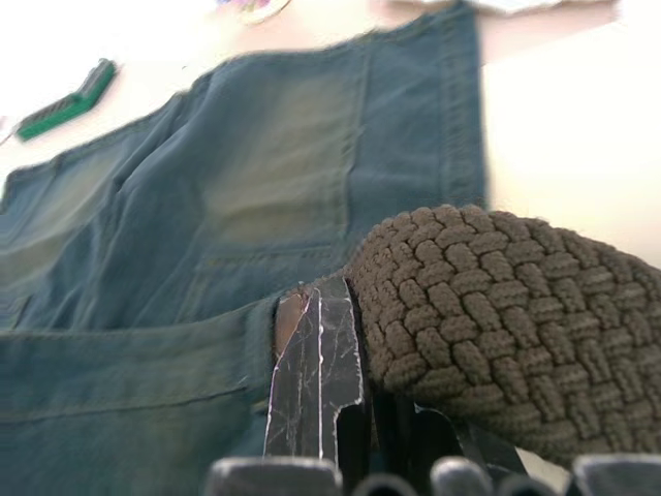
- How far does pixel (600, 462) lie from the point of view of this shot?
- 48 mm.
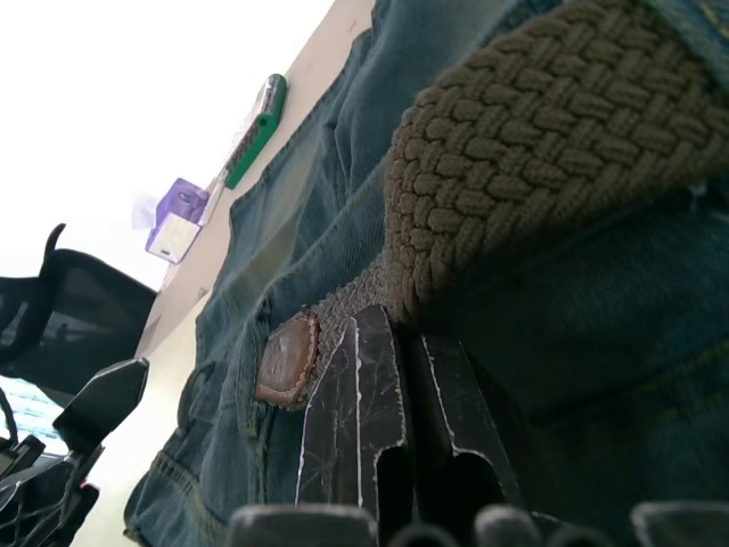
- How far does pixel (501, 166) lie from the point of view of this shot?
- 72 mm.
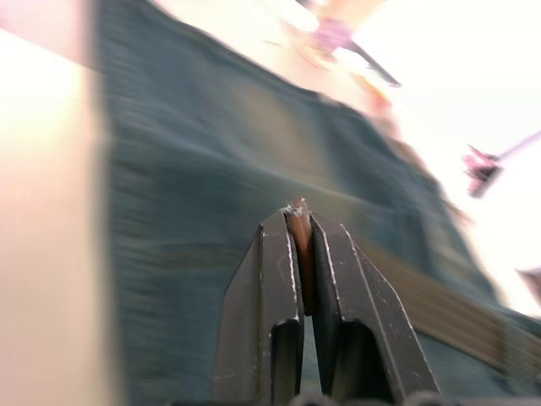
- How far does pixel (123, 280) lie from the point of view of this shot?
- 124 mm.
